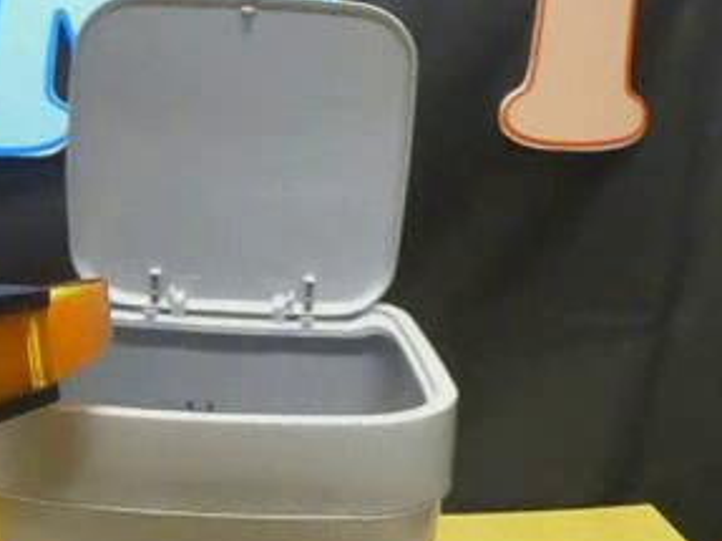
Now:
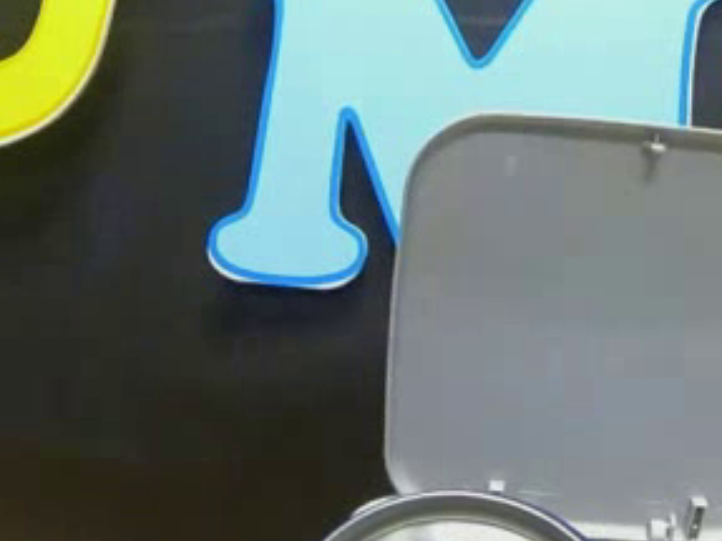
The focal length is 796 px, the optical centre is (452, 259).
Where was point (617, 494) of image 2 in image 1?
[247, 277]
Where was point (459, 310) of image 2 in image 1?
[109, 147]
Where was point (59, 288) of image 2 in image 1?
out of view
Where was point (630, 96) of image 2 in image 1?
out of view
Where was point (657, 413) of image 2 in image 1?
[268, 210]
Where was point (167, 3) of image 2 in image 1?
out of view
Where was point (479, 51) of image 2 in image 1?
out of view
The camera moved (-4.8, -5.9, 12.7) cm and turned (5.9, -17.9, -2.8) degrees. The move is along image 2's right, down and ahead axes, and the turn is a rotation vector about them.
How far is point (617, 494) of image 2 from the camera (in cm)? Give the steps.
Same point in image 1: (247, 277)
Lens distortion: too large to triangulate
Estimated depth ≈ 32.6 cm
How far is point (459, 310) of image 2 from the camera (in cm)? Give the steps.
Same point in image 1: (109, 147)
Lens distortion: too large to triangulate
Estimated depth ≈ 31.5 cm
